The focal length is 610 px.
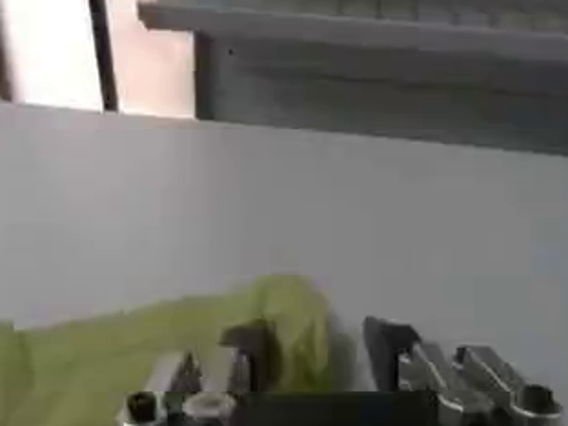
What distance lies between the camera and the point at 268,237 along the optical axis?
0.882 feet

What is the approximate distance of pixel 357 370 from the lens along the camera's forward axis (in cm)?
20.4

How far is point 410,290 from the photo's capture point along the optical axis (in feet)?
0.791

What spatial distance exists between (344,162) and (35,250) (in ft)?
0.525

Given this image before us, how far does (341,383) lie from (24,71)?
177.0 centimetres

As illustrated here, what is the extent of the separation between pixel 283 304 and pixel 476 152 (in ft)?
0.579

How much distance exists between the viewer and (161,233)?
10.66 inches

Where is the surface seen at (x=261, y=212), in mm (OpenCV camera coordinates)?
(-11, 0, 286)

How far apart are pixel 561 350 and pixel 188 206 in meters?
0.173

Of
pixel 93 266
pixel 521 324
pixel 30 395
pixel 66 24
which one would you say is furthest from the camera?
pixel 66 24

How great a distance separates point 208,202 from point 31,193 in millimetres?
87

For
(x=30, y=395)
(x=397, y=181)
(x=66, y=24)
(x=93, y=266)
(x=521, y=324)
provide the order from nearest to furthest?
(x=30, y=395) → (x=521, y=324) → (x=93, y=266) → (x=397, y=181) → (x=66, y=24)

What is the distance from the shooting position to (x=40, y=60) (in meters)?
1.704

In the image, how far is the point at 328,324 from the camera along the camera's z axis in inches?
8.73

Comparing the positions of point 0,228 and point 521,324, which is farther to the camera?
point 0,228

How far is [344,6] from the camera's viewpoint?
85.7 cm

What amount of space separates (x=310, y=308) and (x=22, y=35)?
5.599 feet

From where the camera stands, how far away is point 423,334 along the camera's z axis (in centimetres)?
22.1

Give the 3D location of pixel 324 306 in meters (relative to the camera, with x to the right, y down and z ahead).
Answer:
(0.016, 0.036, 0.229)

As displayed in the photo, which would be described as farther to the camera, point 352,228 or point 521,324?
point 352,228

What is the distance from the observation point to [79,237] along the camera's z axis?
0.876 ft

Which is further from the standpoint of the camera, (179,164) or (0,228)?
(179,164)

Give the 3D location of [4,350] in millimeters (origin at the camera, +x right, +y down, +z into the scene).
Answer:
(-95, 47, 209)
